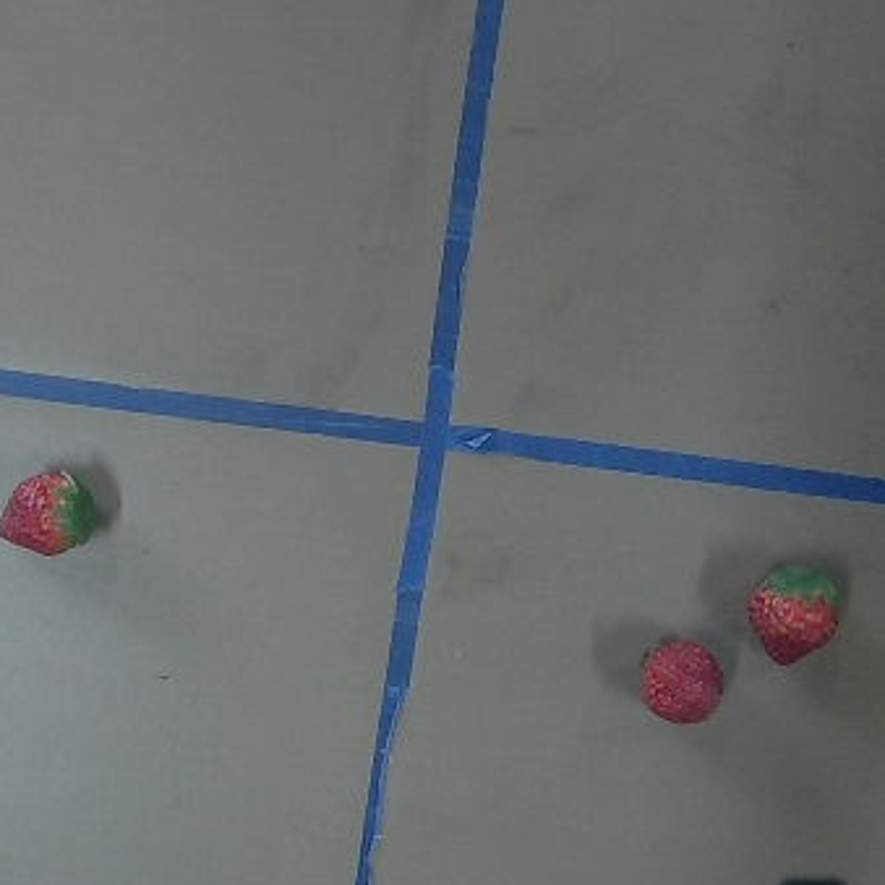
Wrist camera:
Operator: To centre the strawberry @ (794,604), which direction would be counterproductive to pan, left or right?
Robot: left
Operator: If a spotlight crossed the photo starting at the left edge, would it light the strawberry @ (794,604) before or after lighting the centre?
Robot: after
